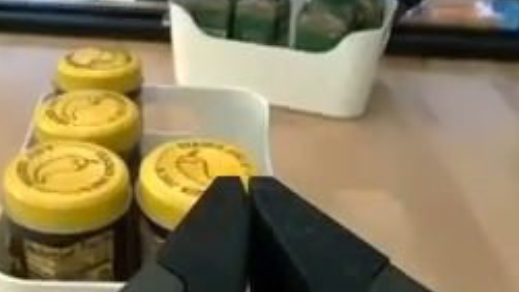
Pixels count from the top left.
1. Which way across the photo must the jar at (67, 195) be dragged so that it reaches the white tray at (307, 81)? Answer right or left.
right
2. Is the white tray at (307, 81) farther from the camera or closer to it than the jar at (67, 195)?
farther
3. Is the jar at (67, 195) narrow enough for the fingers, given they open to 1 inch?
no
4. The white tray at (307, 81) is the goal: which vertical direction on screen gets the jar at (67, 195) there?
up
